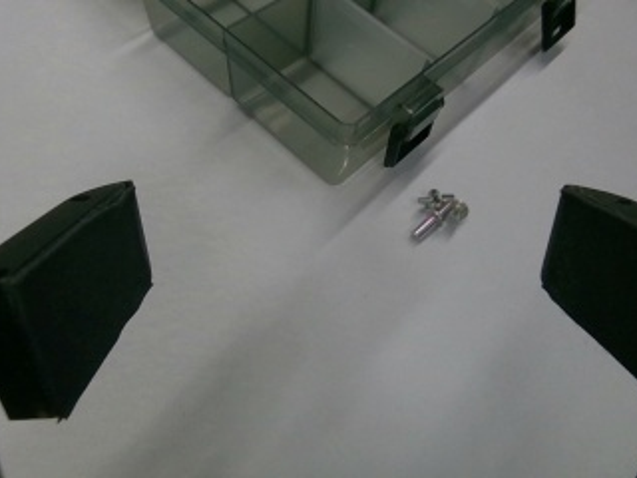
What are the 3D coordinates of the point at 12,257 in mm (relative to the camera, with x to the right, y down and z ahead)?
(-45, 3, 64)

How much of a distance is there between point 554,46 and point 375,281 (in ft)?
0.587

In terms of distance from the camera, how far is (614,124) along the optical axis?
21.5cm

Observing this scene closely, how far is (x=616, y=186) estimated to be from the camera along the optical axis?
19.7cm

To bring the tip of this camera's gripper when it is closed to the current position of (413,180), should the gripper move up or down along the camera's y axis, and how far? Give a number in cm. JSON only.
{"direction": "up", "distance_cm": 2.1}

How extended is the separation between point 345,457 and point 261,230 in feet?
0.283

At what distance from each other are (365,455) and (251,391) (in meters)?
0.042

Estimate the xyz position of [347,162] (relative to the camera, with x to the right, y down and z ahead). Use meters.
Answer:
(0.011, -0.029, 0.163)

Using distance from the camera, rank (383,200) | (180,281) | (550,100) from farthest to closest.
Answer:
(550,100)
(383,200)
(180,281)

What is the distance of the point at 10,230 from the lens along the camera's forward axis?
0.161m

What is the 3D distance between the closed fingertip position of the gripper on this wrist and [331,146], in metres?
0.054

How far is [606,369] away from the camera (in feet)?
0.521

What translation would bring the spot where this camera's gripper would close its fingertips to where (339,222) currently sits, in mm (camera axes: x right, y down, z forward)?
(3, -2, 67)

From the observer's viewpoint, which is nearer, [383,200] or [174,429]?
[174,429]

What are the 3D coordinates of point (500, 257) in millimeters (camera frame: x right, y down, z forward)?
(74, 8, 175)

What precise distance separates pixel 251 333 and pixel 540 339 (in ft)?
0.352

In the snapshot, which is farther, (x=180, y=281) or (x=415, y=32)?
(x=415, y=32)

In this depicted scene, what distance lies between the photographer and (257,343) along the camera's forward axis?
0.151 meters

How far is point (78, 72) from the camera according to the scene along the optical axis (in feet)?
0.647

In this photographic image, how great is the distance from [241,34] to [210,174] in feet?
0.184

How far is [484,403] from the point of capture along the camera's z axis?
0.489ft

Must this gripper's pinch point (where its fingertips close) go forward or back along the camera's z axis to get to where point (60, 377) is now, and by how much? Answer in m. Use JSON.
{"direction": "back", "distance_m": 0.040}

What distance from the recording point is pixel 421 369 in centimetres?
15.2

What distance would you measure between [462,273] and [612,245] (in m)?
0.095

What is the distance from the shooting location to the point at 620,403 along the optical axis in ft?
0.504

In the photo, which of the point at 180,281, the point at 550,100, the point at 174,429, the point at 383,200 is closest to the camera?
the point at 174,429
